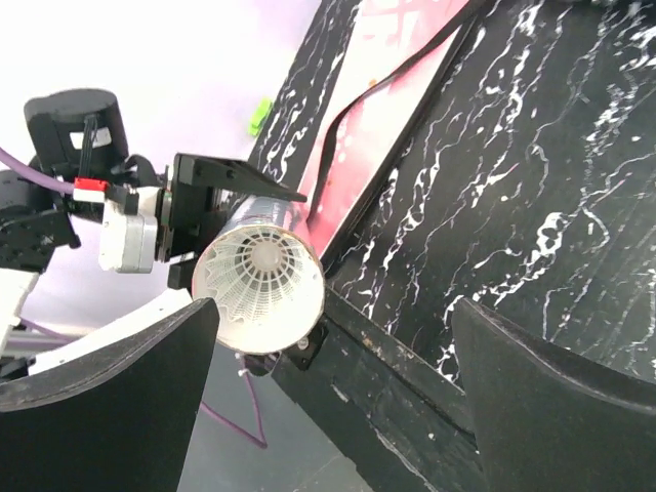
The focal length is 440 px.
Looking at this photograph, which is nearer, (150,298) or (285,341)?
(285,341)

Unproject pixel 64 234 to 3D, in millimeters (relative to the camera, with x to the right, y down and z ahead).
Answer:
(-229, -10, 387)

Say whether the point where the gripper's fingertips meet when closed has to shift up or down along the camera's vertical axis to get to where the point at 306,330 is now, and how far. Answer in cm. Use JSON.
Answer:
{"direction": "down", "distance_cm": 2.1}

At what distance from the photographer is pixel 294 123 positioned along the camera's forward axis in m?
0.734

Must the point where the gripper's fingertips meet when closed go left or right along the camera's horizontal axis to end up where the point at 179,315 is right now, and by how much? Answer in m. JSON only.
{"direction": "left", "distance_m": 0.044}

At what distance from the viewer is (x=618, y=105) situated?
1.336ft

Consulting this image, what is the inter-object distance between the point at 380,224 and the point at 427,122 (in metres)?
0.141

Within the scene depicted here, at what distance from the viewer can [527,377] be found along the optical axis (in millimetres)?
90

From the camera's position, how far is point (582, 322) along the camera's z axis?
1.273ft

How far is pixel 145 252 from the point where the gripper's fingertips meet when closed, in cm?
21.5

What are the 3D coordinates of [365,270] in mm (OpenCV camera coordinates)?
(48, 31, 569)

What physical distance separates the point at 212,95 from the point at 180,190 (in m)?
0.480

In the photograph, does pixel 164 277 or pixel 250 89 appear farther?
pixel 164 277

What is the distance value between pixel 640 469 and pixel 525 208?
1.396 feet

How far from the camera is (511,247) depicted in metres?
0.447

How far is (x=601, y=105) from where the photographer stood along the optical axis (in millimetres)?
417

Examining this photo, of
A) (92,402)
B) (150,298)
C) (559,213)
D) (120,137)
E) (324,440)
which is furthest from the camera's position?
(150,298)

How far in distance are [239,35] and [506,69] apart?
0.476m

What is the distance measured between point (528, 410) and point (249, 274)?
0.549 ft

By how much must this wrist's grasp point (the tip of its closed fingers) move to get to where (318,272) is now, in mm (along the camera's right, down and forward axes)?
(-7, -8, 72)

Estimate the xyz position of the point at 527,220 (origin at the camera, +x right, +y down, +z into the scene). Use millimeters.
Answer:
(202, -25, 442)

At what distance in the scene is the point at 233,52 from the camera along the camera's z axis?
77.3 cm

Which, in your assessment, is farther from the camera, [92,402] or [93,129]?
[93,129]

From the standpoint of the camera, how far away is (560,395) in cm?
7.7

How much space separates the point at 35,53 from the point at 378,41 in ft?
1.543

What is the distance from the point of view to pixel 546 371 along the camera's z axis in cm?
8.3

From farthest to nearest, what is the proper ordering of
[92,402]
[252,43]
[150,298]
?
[150,298] > [252,43] > [92,402]
